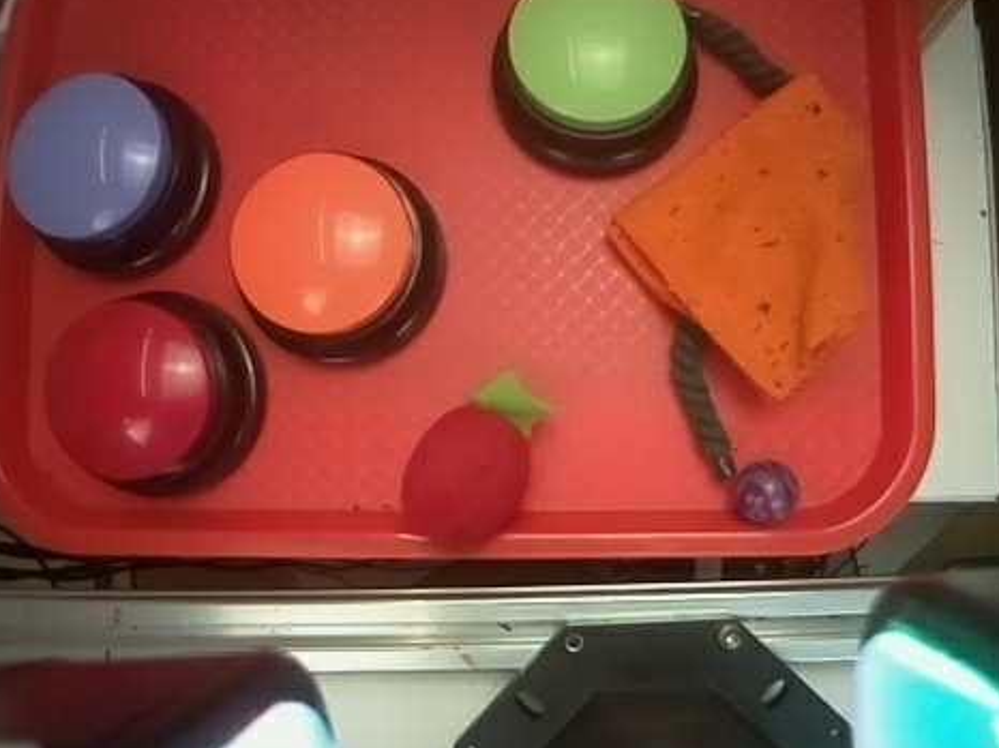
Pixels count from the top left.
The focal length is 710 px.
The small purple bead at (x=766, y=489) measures 3 cm across.
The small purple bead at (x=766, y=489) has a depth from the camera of 28 cm.
